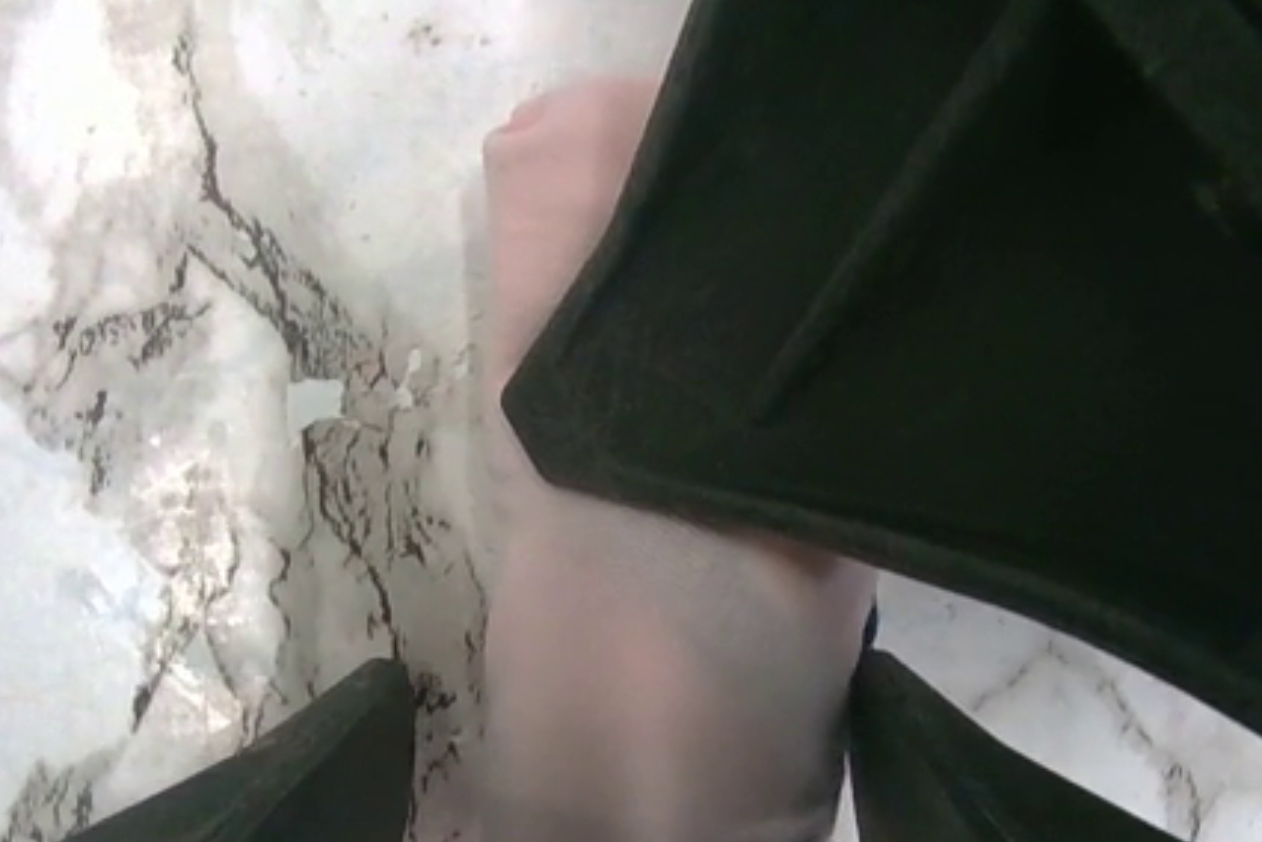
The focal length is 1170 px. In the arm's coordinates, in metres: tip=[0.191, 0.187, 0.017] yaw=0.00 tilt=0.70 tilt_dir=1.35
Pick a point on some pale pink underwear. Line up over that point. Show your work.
Pale pink underwear: at (665, 656)
Spot straight below the gripper: (630, 681)
Gap right in the image ≈ -0.001 m
Gap up in the image ≈ 0.012 m
Image right, in the arm's axes = (cos(yaw), sin(yaw)) = (cos(0.00), sin(0.00)) = (1.000, 0.000)
Image up, in the arm's axes = (-sin(yaw), cos(yaw)) = (0.000, 1.000)
Move = gap right × image right + gap up × image up = -0.001 × (1.000, 0.000) + 0.012 × (0.000, 1.000) = (-0.001, 0.012) m
Goal = tip + move = (0.191, 0.187) + (-0.001, 0.012) = (0.190, 0.199) m
Distance to move = √((-0.001)² + 0.012²) = 0.012 m
Lined up before the move (within 0.02 m)? 0.012 < 0.02, so yes
